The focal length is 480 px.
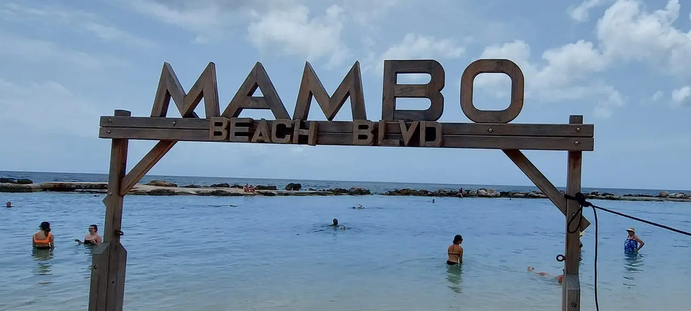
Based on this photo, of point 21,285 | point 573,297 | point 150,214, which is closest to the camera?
point 573,297

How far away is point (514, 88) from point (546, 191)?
2.87 ft

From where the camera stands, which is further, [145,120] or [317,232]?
[317,232]

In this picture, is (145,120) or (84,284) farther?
(84,284)

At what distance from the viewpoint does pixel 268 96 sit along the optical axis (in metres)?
4.28

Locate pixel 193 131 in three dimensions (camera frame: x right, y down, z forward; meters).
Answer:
(-1.25, -0.20, 4.36)

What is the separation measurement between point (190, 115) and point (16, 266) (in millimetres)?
12261

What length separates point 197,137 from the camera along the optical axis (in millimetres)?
4323

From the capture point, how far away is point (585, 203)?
355cm

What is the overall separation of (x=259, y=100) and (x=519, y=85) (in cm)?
217

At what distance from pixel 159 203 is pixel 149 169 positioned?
122 ft

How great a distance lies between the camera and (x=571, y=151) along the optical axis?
3663 millimetres

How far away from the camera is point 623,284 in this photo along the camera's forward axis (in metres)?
12.0

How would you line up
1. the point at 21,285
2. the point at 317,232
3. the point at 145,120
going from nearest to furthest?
the point at 145,120, the point at 21,285, the point at 317,232

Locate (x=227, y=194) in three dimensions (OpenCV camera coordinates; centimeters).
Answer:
(-1179, 415, 5257)

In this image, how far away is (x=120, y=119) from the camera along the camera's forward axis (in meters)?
4.57

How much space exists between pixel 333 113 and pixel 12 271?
12.6 meters

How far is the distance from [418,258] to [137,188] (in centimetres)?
4027

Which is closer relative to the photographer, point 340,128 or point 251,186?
point 340,128

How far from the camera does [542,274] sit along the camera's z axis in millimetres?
13290

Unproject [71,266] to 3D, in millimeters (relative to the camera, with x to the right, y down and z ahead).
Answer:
(-7142, 2995, 14053)

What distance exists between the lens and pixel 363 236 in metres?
22.7

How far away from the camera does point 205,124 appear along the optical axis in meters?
4.33
